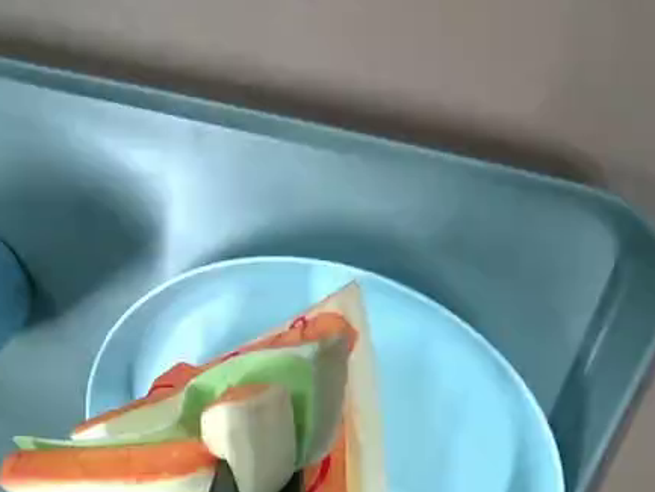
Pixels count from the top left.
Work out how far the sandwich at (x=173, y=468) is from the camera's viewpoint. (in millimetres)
Around 137 mm.

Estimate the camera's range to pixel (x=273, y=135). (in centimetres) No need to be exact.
It's 20 cm away.

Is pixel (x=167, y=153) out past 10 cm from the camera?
Yes.

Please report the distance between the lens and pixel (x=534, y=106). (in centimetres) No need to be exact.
About 18 cm from the camera.

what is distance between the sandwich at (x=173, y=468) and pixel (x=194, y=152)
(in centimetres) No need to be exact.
Approximately 11 cm.

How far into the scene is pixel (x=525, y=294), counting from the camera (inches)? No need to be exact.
Looks like 8 in.

